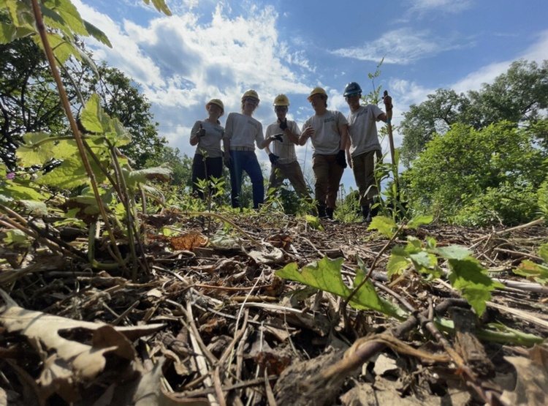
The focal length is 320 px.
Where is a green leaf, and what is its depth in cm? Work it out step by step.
Position in the image: (337, 286)
Edge pixels: (287, 264), (402, 312)
Apparent size = √((402 − 287)² + (312 − 264)²) = 125 px
Physical size ≈ 14.1 cm
Distance from the camera = focal length × physical size / apparent size = 320 × 14.1 / 125 = 36.1 cm
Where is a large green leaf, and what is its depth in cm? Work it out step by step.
Position in the image: (472, 282)
Edge pixels: (454, 259), (486, 306)
Apparent size = √((486 − 454)² + (306 − 259)²) = 57 px
Physical size ≈ 5.9 cm
Distance from the camera = focal length × physical size / apparent size = 320 × 5.9 / 57 = 33.1 cm
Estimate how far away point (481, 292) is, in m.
0.333
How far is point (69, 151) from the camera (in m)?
0.403
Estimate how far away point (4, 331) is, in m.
0.322
